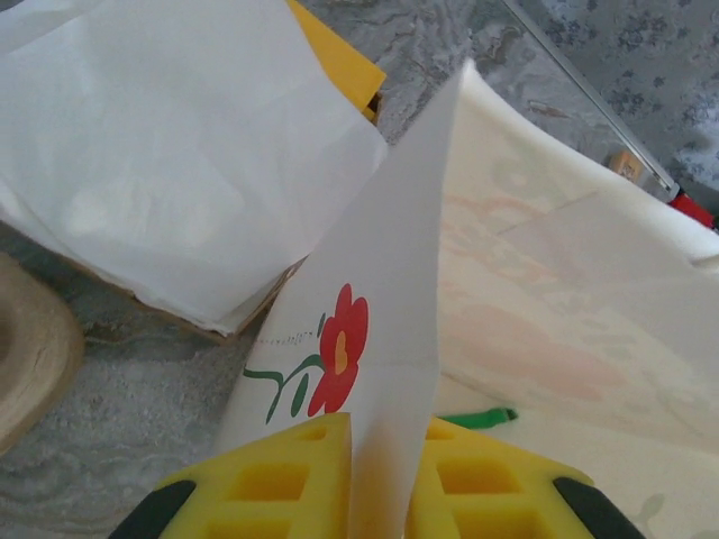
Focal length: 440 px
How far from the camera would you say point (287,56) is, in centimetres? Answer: 29.9
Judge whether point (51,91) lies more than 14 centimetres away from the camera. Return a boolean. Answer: True
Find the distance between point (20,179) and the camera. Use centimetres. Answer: 24.2
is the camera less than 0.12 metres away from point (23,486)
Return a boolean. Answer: False
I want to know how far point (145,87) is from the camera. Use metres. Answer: 0.276
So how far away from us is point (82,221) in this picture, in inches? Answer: 9.8
